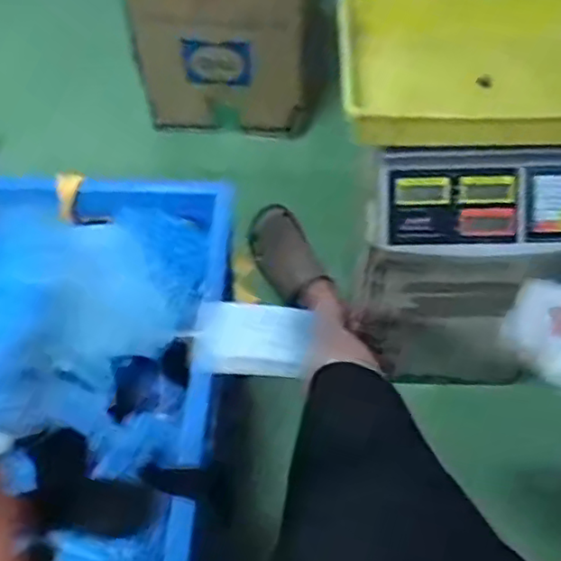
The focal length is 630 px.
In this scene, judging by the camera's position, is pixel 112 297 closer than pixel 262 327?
No

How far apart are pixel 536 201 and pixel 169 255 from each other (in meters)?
0.458

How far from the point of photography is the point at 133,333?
2.423 feet

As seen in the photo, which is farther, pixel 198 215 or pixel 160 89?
pixel 160 89

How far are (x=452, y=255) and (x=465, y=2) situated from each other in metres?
0.343

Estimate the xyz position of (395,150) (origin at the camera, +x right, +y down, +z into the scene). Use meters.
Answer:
(0.138, -0.155, 0.778)

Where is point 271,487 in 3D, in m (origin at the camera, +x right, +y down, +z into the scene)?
(-0.011, 0.234, 0.690)

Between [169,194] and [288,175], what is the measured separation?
929 millimetres

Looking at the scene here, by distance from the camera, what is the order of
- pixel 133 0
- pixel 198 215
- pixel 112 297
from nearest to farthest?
pixel 112 297 → pixel 198 215 → pixel 133 0

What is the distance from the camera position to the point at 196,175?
5.621 ft

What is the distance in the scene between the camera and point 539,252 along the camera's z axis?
30.94 inches

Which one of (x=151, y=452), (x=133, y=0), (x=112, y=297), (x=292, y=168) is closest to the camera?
(x=151, y=452)

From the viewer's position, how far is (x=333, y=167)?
5.587ft

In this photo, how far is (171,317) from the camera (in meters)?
0.755

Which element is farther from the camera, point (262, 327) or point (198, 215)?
point (198, 215)

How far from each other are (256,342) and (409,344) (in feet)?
2.218

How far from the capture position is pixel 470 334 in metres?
0.995

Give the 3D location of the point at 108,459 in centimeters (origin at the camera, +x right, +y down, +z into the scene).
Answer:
(-17.8, 18.5, 62.8)

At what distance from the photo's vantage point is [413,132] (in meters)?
0.749

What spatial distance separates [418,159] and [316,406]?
0.331m

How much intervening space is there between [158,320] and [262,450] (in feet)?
0.653

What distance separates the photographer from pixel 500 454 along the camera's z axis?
1.178 meters

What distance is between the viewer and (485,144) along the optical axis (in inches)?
30.32
